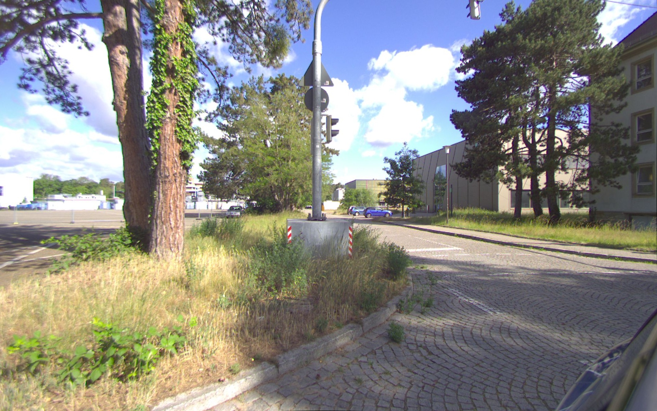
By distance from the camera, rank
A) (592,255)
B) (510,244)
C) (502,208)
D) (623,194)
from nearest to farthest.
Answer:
(592,255) < (510,244) < (623,194) < (502,208)

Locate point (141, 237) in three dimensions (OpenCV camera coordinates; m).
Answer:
(-4.17, 0.80, 7.77)

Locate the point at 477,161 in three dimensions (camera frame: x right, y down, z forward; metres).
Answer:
(11.25, -2.81, 24.83)

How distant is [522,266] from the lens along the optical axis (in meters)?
8.20

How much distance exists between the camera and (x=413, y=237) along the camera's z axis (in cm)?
1575

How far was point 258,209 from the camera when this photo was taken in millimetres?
38578

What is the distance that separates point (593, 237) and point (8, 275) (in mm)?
18056

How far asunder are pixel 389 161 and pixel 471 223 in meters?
14.8

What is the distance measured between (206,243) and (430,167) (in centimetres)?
5448

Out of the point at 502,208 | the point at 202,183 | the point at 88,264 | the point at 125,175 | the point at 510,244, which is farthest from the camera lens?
the point at 202,183

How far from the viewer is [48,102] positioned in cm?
1162

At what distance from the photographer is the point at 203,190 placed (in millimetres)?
41759

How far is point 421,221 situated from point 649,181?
595 inches

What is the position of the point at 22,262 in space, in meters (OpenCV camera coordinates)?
(-6.82, 1.33, 7.68)

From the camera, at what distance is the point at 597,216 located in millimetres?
26499

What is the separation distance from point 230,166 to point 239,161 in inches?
72.4

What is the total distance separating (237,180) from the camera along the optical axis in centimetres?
4259

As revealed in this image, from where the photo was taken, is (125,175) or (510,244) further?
(510,244)

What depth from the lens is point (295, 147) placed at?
37.6 meters

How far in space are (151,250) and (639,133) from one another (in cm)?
3075

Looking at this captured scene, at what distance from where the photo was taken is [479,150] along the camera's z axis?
26.2 metres

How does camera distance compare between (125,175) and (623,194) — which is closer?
(125,175)

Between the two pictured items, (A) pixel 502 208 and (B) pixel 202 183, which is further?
(B) pixel 202 183
